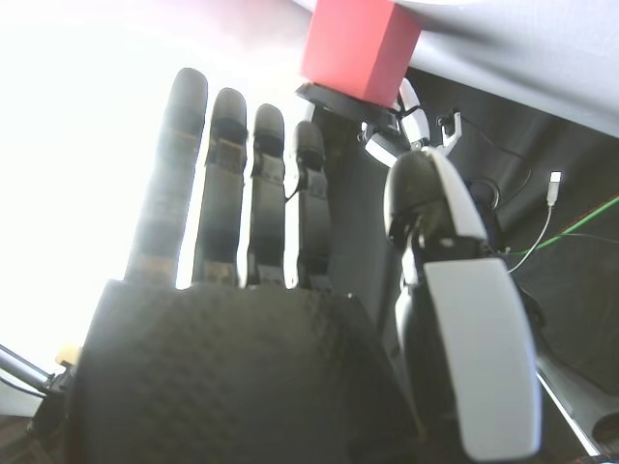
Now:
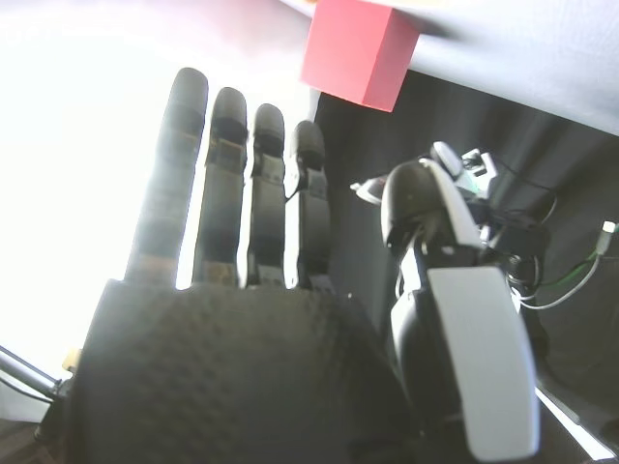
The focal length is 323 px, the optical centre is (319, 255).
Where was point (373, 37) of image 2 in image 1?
[375, 32]
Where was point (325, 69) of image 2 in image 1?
[325, 64]
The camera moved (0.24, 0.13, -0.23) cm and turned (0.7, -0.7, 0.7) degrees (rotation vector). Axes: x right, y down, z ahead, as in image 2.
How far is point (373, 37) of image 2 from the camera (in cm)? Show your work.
Match in image 1: (375, 32)
Lens distortion: small
With the camera's turn undone = (375, 32) rotated by (-0.7, 0.7, -0.7) degrees = (376, 37)
Parallax in x = 376 - 373 = 3 px, too small to triangulate
Estimated depth ≈ 36.4 cm
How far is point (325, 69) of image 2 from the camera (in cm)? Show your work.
Match in image 1: (325, 64)
Lens distortion: small
With the camera's turn undone = (325, 64) rotated by (-0.7, 0.7, -0.7) degrees = (327, 69)
Parallax in x = 327 - 325 = 2 px, too small to triangulate
Estimated depth ≈ 40.5 cm
